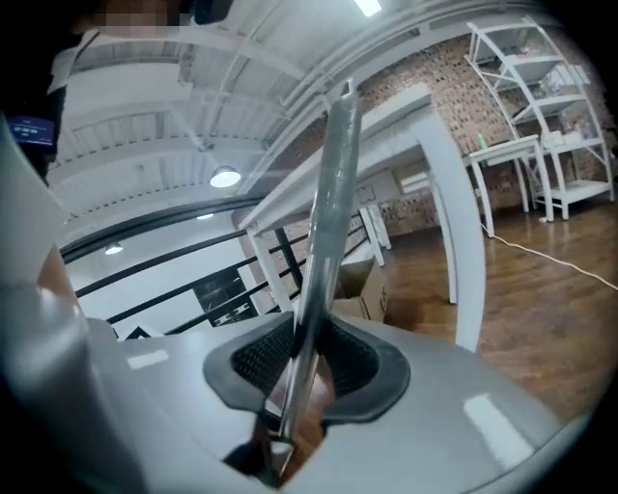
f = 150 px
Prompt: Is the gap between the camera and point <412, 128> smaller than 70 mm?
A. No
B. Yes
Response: A. No

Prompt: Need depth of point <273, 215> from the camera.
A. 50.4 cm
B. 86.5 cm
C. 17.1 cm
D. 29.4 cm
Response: A. 50.4 cm

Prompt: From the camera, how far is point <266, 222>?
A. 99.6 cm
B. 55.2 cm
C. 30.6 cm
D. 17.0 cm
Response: B. 55.2 cm

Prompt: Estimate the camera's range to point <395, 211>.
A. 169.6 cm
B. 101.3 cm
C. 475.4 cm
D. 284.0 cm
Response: A. 169.6 cm

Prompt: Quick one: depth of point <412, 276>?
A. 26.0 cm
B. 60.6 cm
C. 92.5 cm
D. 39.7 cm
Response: C. 92.5 cm

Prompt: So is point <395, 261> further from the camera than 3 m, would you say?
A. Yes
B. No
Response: B. No

